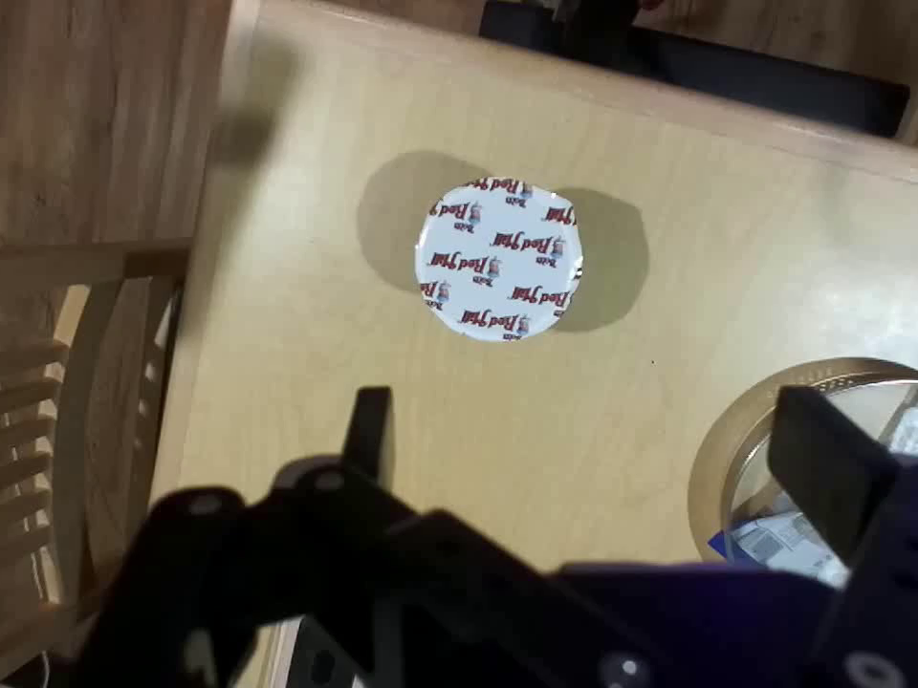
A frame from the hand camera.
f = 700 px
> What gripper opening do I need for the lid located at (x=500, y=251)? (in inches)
About 4 inches.
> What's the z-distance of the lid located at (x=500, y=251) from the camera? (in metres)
0.41 metres, roughly.
